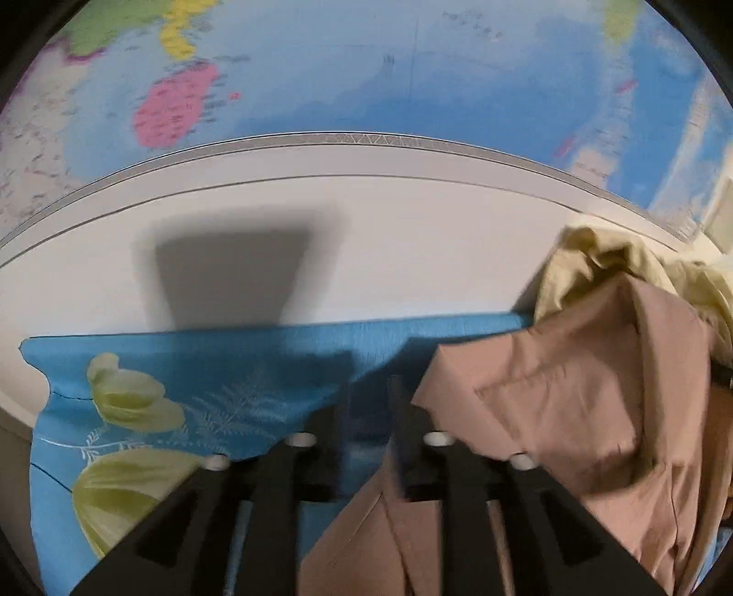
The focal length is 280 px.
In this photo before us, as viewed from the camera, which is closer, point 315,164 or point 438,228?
point 315,164

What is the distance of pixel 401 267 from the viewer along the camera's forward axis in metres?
0.137

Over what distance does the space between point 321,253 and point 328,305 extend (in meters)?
0.040

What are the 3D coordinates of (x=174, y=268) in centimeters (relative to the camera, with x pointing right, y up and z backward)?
(-9.2, 1.9, -10.7)

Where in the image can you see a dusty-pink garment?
[549,412]

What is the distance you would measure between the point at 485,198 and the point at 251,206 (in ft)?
0.312

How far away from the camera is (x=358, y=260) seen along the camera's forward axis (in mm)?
128

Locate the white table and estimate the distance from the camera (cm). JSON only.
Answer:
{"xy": [366, 256], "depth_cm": 12.6}

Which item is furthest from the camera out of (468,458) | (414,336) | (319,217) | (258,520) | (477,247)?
(414,336)

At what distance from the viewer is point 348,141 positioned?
0.076 metres

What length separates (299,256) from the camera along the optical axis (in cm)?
11.9

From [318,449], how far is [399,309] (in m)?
0.108

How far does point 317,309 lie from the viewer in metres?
0.154

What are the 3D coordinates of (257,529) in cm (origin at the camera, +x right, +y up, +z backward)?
(-2.3, -4.6, -4.2)

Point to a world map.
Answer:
[366,77]

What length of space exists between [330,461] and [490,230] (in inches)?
4.65

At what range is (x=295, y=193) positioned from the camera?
93 mm

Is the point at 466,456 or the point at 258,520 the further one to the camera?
the point at 466,456

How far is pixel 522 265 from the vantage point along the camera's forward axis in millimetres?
149

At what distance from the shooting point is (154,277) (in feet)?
0.354
